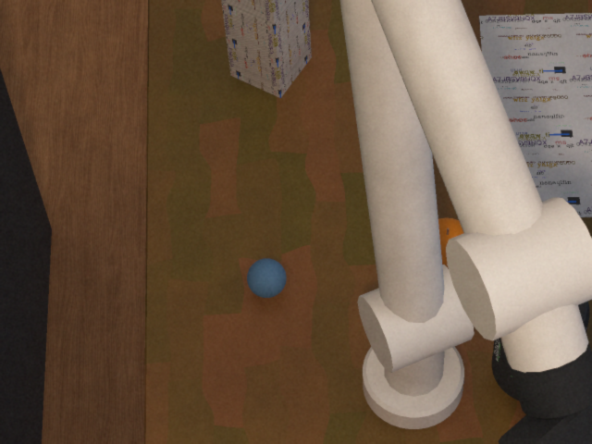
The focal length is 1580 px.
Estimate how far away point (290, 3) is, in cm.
178.0
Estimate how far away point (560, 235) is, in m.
1.13
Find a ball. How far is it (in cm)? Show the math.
Pixel: (266, 277)
Opposite edges: (247, 277), (286, 277)
Span in pixels = 286 - 247 = 39 px
Physical span ~ 4.2 cm
Depth = focal length * physical span / span in pixels = 1580 * 4.2 / 39 = 170.2 cm
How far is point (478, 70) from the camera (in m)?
1.15
